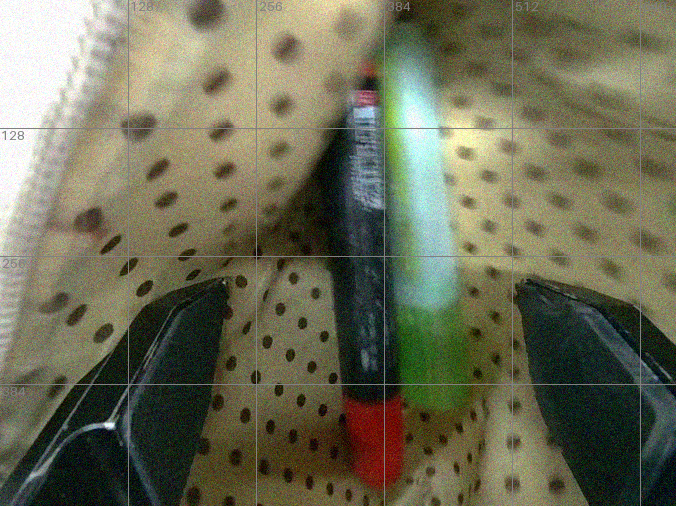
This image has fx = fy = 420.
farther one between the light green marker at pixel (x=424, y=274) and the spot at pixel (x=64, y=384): The light green marker at pixel (x=424, y=274).
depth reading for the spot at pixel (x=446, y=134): 4.6 inches.
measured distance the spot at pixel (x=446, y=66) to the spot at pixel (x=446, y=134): 0.7 inches.
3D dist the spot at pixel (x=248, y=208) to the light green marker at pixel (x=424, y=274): 2.2 inches.
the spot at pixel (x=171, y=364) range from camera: 2.7 inches.
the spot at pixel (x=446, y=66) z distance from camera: 4.2 inches.
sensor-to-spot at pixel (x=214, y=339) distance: 3.4 inches.
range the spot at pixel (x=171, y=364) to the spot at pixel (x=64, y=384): 1.1 inches.
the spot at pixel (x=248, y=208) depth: 3.7 inches.
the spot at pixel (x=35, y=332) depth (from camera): 2.8 inches.
